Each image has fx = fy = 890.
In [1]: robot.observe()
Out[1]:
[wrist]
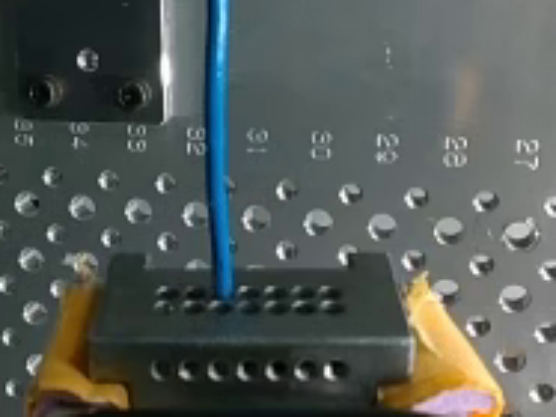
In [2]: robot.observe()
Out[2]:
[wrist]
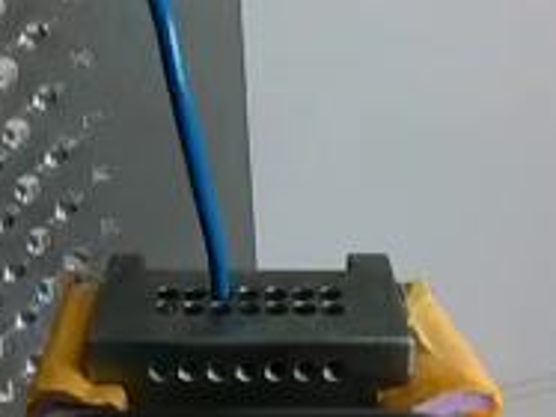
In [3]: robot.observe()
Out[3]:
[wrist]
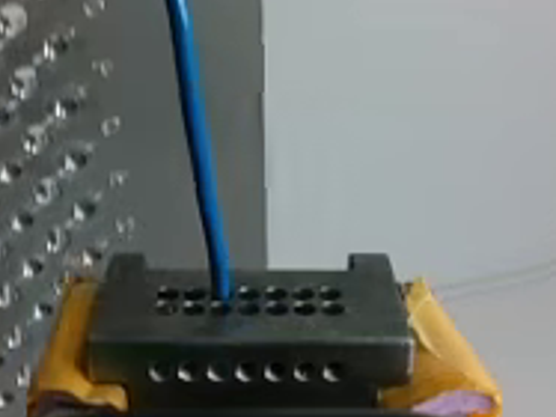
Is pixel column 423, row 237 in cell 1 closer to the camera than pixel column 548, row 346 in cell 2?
yes
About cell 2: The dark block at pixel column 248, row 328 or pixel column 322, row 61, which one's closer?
the dark block at pixel column 248, row 328
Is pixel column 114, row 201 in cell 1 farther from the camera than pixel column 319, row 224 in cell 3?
no
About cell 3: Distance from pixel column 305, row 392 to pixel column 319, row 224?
roughly 43.9 inches
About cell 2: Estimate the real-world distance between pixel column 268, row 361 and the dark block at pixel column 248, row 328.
roughly 0.2 inches
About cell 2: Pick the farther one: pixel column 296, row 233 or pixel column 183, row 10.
pixel column 296, row 233
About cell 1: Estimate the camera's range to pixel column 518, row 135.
roughly 10.4 inches
